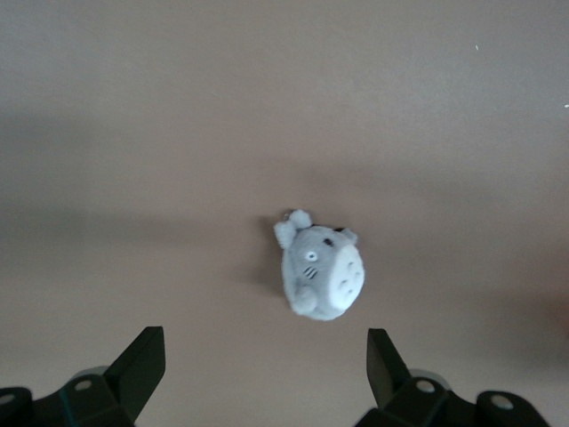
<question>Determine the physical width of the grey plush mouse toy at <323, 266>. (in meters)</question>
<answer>Around 0.079 m</answer>
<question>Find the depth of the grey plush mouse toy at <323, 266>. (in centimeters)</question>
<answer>Around 32.4 cm</answer>
